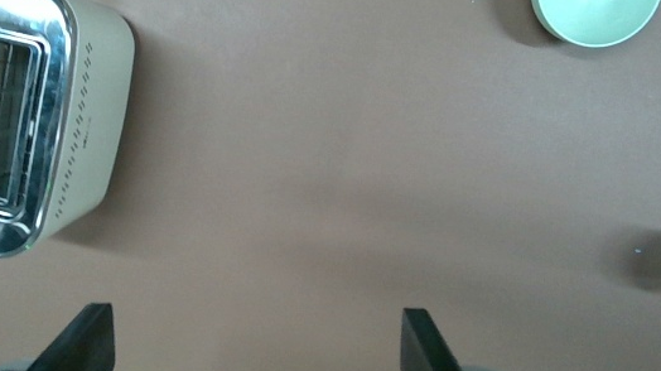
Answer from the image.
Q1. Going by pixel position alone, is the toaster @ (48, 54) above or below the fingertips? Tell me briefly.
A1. The toaster @ (48, 54) appears above the fingertips in the image.

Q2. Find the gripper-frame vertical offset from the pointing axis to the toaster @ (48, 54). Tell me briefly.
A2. Around 4.7 inches up, I think.

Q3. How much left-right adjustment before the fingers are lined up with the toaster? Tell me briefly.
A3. 7.7 inches to the left.

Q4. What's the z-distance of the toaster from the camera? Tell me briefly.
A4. I'd estimate 16.3 inches.

